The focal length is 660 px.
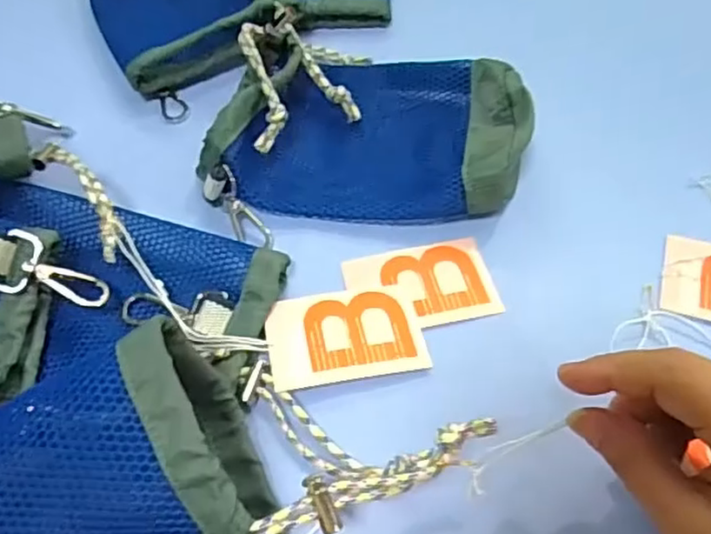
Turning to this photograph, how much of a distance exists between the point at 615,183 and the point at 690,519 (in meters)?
0.24

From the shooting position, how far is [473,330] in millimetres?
350

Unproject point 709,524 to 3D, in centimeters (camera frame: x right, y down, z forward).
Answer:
(12.0, 8.8, 22.4)

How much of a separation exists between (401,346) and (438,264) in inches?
2.39

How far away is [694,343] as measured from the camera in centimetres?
34.2

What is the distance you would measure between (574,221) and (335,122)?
168mm

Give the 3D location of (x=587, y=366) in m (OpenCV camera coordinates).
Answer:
(0.089, 0.038, 0.253)

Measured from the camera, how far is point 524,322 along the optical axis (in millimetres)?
351

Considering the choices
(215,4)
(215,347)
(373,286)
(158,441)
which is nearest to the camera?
(158,441)

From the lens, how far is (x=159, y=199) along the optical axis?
0.42 metres

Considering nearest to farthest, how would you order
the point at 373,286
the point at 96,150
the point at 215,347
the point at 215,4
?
the point at 215,347 < the point at 373,286 < the point at 96,150 < the point at 215,4

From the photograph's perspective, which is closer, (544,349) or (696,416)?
(696,416)

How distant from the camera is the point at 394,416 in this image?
32.2cm

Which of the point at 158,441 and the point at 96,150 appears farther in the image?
the point at 96,150

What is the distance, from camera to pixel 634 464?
0.24m

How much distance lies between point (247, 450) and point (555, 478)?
0.465ft

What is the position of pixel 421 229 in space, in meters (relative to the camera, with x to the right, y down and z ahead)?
(0.040, -0.023, 0.398)

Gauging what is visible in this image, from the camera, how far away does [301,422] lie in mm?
318

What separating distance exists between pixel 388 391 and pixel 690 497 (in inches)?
5.62

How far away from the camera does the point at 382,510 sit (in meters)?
0.30

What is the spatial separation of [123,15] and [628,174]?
39.4cm

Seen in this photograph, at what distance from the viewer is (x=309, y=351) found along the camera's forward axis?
0.34 m

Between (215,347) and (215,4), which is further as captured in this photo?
(215,4)
